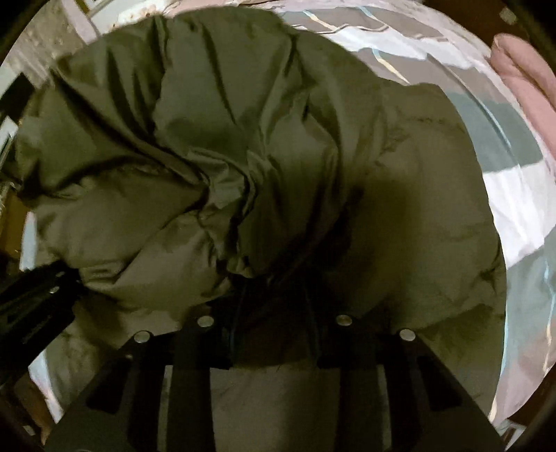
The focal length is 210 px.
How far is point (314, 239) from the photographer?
112 mm

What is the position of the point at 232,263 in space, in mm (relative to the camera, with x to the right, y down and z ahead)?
(-23, 19, 115)

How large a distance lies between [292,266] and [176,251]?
6.4 cm

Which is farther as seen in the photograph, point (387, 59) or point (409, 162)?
point (387, 59)

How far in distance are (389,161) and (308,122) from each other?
0.172ft

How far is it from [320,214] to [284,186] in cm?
2.4

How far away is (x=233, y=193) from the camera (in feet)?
0.387

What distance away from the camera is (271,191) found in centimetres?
11.1

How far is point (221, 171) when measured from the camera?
118mm

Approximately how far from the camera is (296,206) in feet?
0.361

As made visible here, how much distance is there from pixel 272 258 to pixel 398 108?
0.412 ft

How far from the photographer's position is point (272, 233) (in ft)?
0.367

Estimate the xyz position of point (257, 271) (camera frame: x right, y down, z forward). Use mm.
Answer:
(-9, 24, 114)

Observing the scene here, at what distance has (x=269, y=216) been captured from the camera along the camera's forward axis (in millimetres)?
111

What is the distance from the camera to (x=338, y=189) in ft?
0.366

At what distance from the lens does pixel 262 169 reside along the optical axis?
0.112 m

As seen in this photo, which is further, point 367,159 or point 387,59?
point 387,59

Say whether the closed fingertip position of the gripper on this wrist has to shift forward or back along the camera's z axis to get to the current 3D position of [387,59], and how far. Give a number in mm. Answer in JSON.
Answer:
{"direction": "forward", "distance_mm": 160}

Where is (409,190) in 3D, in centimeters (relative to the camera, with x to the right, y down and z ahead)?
(7.6, -2.1, 10.2)

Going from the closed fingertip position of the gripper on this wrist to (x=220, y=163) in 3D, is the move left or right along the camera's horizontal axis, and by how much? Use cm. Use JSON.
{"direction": "left", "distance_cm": 3.2}

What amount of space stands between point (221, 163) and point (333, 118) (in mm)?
67

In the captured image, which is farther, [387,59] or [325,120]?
[387,59]

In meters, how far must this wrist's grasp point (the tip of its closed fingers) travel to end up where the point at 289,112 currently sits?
0.101

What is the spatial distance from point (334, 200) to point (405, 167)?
4.9cm

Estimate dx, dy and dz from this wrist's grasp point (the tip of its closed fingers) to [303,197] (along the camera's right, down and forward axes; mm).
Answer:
(14, -52, -20)
